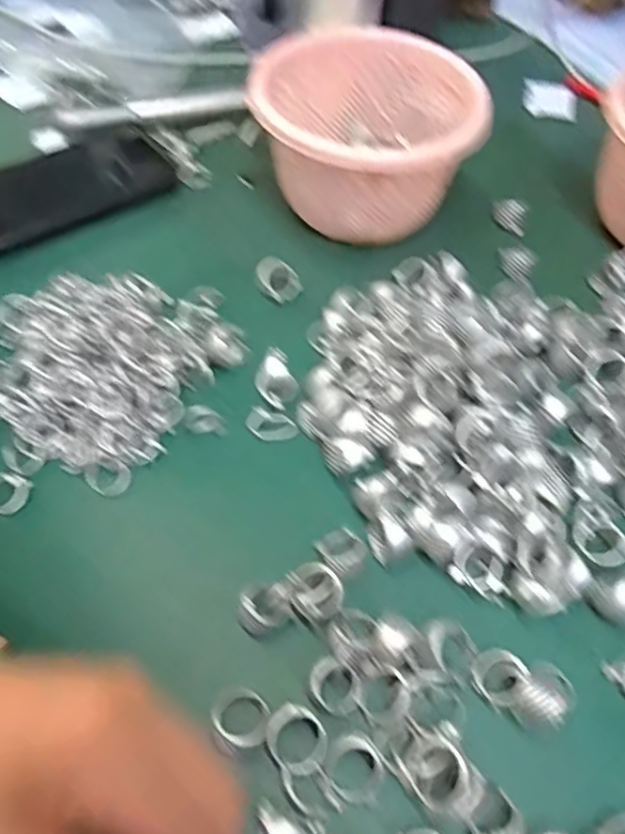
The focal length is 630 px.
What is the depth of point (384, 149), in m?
0.390
